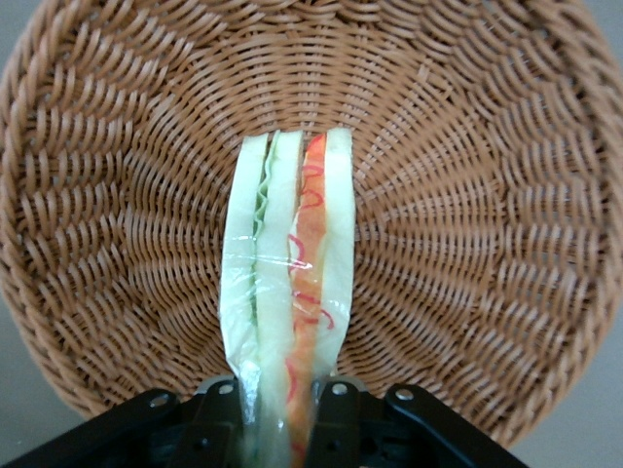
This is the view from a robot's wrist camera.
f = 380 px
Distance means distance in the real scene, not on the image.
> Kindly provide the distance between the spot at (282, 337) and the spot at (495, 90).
154 mm.
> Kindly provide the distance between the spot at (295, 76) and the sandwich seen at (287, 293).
119 mm.
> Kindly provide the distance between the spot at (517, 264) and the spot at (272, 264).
144 mm.
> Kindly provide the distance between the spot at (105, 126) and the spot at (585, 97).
222 mm.
